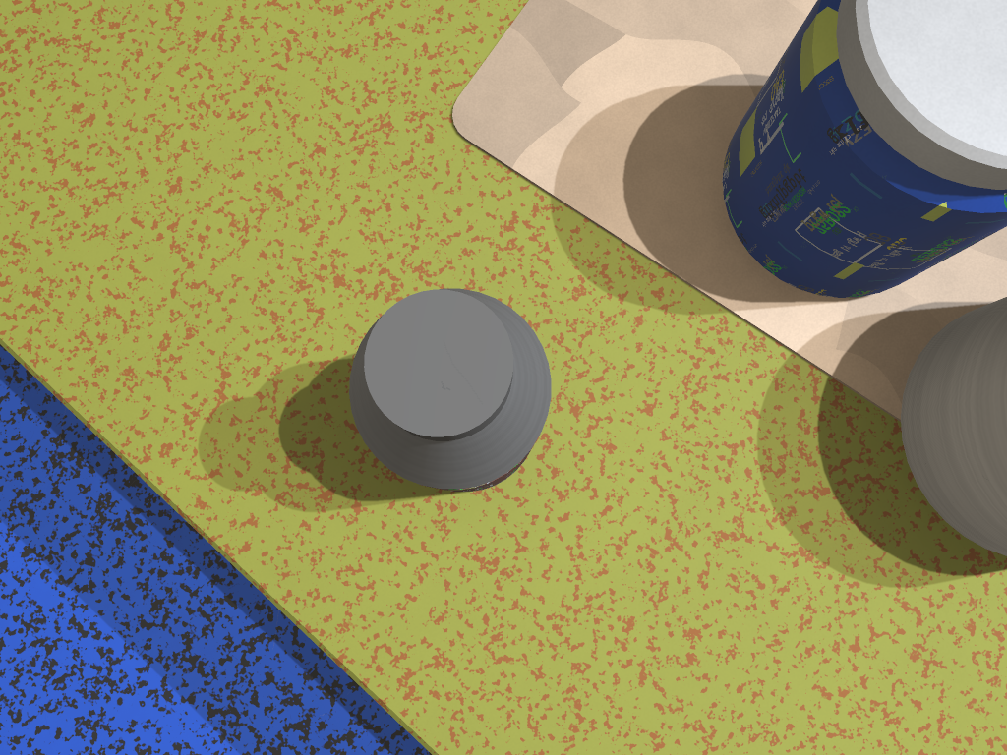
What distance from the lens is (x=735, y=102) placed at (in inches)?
11.98

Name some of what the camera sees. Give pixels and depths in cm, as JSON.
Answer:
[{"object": "bottle", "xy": [450, 389], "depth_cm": 16.8}]

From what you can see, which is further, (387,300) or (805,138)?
(387,300)

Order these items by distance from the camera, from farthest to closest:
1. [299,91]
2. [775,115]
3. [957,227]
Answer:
[299,91]
[775,115]
[957,227]

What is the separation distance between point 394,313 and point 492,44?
0.178 m

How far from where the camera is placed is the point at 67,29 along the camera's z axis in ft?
1.018

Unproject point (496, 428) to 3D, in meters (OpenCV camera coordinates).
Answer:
(-0.002, 0.011, 0.186)

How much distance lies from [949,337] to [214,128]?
0.264 metres

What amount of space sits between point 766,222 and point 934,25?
8.4 centimetres

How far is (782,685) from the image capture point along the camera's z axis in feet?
0.909

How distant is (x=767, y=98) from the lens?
0.807 ft

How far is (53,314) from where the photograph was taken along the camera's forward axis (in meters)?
0.295

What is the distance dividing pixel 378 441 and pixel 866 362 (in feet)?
0.598

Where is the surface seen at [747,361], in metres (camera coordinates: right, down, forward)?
(0.085, -0.006, 0.293)

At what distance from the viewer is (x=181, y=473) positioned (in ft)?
0.941

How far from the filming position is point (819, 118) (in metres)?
0.211

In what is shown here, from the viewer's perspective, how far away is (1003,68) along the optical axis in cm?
18.7
